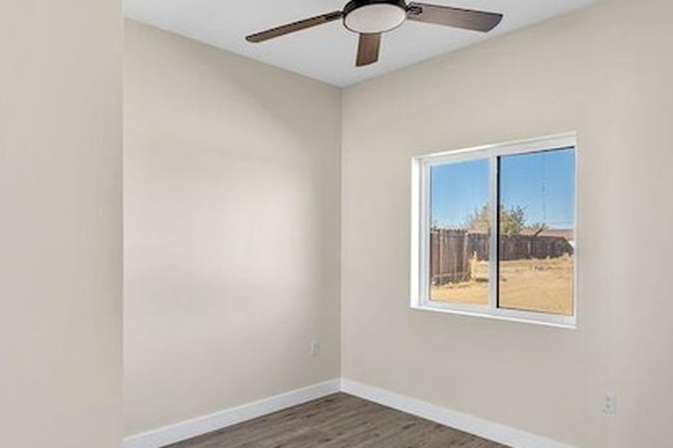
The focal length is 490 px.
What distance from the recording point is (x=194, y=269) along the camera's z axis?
332 cm

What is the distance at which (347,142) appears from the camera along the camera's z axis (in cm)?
432

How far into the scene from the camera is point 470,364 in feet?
11.3

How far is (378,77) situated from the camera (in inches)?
161

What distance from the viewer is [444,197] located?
384cm

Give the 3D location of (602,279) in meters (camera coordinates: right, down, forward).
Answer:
(1.50, 0.32, 2.87)

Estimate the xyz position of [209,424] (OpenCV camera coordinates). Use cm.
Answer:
(-88, 139, 332)

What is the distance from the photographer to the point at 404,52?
3.61 m

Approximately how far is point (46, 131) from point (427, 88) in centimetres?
333

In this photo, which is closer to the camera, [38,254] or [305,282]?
[38,254]

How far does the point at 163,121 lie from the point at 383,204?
1800 millimetres

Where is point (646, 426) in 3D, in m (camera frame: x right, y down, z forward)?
(1.64, 1.08, 2.67)

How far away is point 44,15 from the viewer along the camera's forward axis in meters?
0.74

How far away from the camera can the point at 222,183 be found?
11.5ft

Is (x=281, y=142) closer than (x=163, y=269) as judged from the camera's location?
No

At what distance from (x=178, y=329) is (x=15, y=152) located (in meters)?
2.69

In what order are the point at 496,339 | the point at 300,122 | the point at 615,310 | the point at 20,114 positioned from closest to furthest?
the point at 20,114
the point at 615,310
the point at 496,339
the point at 300,122

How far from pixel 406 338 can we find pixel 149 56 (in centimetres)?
270

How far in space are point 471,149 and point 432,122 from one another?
38cm

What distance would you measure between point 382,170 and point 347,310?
124cm

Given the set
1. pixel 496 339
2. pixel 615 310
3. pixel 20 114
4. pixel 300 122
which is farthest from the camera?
pixel 300 122

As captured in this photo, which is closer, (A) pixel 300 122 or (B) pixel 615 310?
(B) pixel 615 310

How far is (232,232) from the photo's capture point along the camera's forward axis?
3557 millimetres
